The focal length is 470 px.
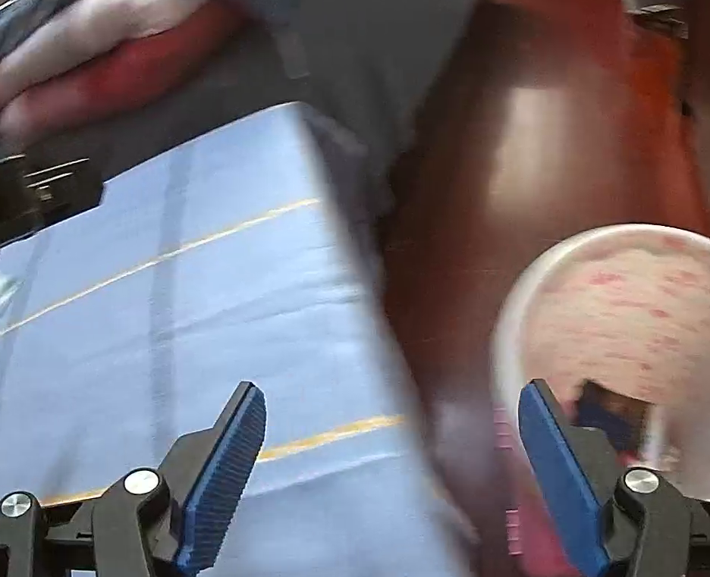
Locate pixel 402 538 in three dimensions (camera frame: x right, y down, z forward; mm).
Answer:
(16, 92, 153)

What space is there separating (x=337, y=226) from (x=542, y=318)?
168mm

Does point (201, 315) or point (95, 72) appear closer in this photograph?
point (201, 315)

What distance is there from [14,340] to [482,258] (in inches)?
31.20

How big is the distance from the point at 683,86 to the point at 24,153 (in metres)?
1.537

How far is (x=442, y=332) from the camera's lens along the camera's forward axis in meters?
0.804

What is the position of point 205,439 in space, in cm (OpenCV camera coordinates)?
(-3.2, 3.2, 9.3)

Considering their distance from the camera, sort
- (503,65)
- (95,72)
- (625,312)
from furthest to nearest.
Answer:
(503,65)
(95,72)
(625,312)

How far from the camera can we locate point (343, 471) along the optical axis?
0.176 m

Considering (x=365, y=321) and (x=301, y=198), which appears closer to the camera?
(x=365, y=321)

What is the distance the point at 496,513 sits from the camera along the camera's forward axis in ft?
1.922

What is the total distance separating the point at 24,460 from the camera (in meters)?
0.219

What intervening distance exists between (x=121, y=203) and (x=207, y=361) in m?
0.217

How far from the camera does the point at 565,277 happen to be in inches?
12.62

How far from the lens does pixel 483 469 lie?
2.080 ft

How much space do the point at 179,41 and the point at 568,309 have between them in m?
0.460

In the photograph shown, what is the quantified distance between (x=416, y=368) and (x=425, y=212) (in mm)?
379

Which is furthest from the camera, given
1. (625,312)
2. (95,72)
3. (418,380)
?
(418,380)

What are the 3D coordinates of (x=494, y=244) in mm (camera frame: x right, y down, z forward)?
(277, -87, 897)

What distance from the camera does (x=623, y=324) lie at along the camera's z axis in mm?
380

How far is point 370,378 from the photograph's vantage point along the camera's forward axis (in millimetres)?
201

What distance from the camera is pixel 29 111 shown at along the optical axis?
22.70 inches

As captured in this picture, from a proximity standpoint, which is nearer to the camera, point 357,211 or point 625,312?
point 625,312
